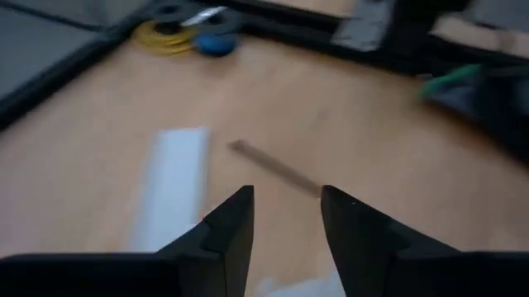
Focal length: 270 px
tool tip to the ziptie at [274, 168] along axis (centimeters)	13
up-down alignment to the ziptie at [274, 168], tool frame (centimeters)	down 5
